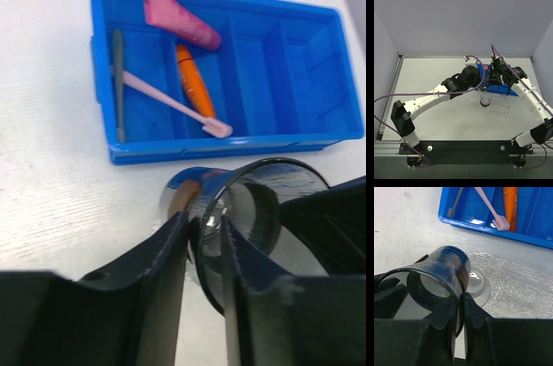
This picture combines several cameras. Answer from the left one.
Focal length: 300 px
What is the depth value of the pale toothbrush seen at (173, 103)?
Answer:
13.8 inches
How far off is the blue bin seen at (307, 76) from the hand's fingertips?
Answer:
17.2 inches
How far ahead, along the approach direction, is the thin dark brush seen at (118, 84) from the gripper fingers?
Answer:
9.3 inches
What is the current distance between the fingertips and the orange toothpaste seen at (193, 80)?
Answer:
11.4 inches
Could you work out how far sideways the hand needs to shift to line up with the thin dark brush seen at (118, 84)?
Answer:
Left by 4.4 inches
